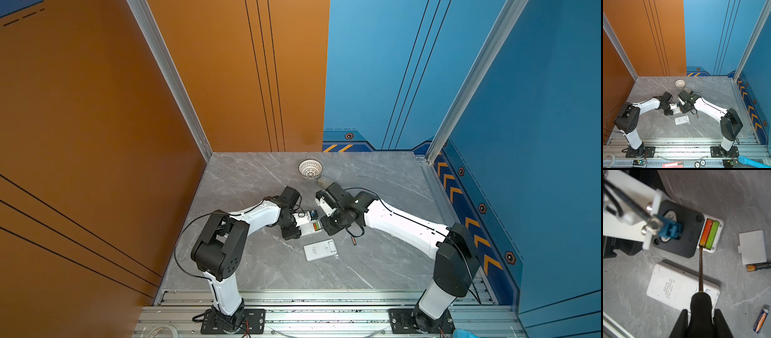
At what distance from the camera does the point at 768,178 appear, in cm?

Approximately 16.8 cm

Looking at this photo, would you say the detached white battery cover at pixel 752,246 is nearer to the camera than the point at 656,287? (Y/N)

Y

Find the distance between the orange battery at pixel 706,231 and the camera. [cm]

Approximately 18.5 cm

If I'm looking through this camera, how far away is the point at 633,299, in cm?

Approximately 24.5 cm

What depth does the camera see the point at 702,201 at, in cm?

Approximately 19.6 cm

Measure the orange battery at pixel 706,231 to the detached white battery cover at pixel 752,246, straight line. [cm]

Approximately 8.1 cm

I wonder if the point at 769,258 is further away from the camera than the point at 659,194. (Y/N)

Y

